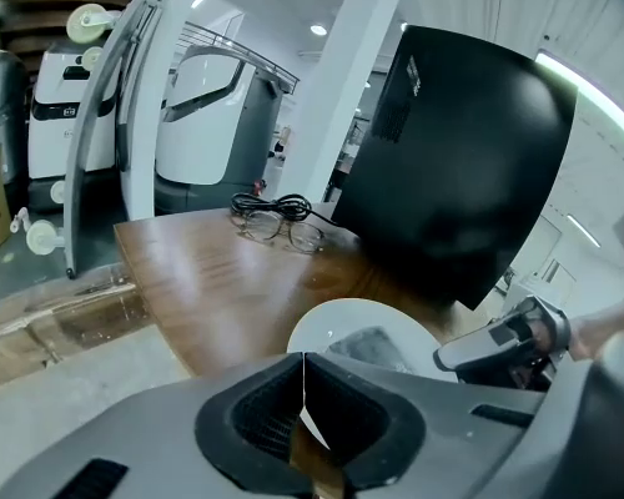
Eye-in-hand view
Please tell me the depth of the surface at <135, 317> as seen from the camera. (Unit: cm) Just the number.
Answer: 13.0
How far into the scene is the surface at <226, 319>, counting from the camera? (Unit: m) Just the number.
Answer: 0.172
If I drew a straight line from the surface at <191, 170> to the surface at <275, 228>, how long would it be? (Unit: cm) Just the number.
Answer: 117.9
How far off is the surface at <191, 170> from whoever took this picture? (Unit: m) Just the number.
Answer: 1.137
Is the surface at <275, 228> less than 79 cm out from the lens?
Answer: yes
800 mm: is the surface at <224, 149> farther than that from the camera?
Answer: yes
